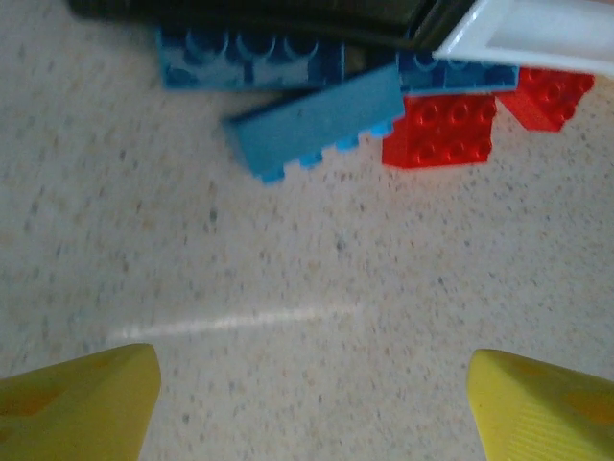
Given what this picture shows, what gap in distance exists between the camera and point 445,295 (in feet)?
0.731

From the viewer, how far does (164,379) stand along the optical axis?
6.87 inches

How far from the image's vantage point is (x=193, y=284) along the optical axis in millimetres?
165

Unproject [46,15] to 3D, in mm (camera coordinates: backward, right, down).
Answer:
(-120, -85, -70)

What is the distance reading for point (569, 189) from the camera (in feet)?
0.767

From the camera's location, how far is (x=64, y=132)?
0.132m

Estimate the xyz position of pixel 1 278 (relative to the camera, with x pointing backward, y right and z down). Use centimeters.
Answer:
(-13.8, -11.4, 1.8)

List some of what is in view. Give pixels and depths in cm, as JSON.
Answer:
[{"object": "blue brick", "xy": [317, 119], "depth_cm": 13.0}, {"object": "white bin", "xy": [537, 39], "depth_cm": 14.4}]

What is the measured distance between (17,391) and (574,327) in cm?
33.8

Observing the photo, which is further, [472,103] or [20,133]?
[472,103]

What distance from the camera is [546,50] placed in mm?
150

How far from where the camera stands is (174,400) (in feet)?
0.589

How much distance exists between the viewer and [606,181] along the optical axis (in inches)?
9.61

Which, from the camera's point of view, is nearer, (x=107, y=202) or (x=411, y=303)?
(x=107, y=202)

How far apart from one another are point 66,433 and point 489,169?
8.38 inches

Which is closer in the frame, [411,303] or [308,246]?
[308,246]

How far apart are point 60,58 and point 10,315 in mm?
98

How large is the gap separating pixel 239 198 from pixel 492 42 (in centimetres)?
11.6
